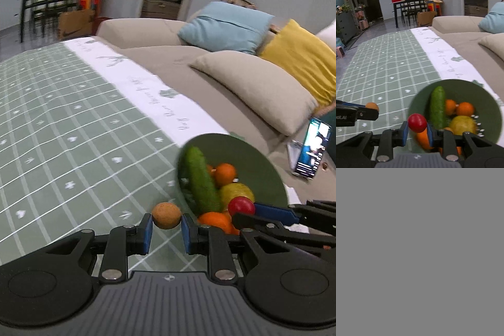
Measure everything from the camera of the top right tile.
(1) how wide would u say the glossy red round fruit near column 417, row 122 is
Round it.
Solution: 2 centimetres
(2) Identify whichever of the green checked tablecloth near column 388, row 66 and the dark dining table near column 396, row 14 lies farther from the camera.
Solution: the dark dining table
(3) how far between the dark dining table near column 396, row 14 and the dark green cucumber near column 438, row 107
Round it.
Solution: 335 centimetres
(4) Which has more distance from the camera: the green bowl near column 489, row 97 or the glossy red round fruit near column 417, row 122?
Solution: the green bowl
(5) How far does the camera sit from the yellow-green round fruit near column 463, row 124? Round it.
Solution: 22 centimetres
